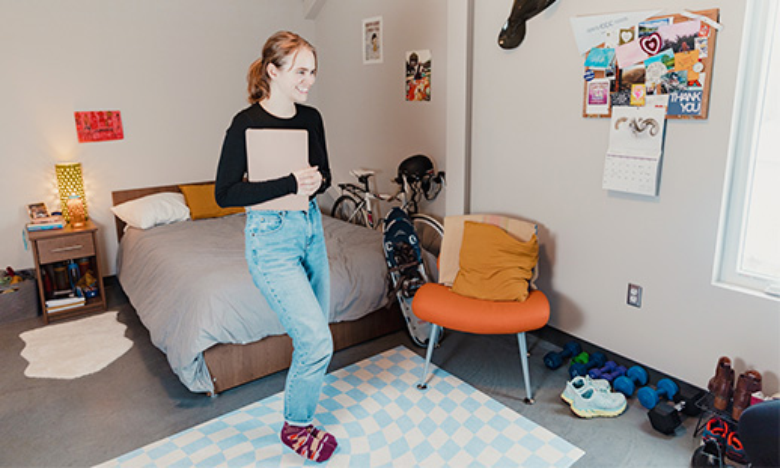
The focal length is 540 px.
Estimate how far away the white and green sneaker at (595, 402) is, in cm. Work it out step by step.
Edges: (569, 403), (627, 402)
Real size across the view ≈ 25.7 cm
Size in the image = sqrt((627 - 569)^2 + (403 - 402)^2) = 58 px
Distance = focal length * real size / size in the image = 540 * 25.7 / 58 = 239.3 cm
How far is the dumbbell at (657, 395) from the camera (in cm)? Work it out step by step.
Edges: (638, 401), (677, 385)
Real size across the view ≈ 18.9 cm
Size in the image = sqrt((677 - 638)^2 + (401 - 385)^2) = 42 px
Distance = focal length * real size / size in the image = 540 * 18.9 / 42 = 243.0 cm
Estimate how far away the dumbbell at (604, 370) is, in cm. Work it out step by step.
Edges: (587, 374), (626, 368)
Real size across the view ≈ 19.2 cm
Size in the image = sqrt((626 - 587)^2 + (374 - 368)^2) = 39 px
Distance = focal length * real size / size in the image = 540 * 19.2 / 39 = 265.8 cm
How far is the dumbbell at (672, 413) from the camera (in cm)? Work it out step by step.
Edges: (655, 430), (705, 392)
Real size across the view ≈ 26.4 cm
Size in the image = sqrt((705 - 655)^2 + (430 - 392)^2) = 63 px
Distance = focal length * real size / size in the image = 540 * 26.4 / 63 = 226.3 cm
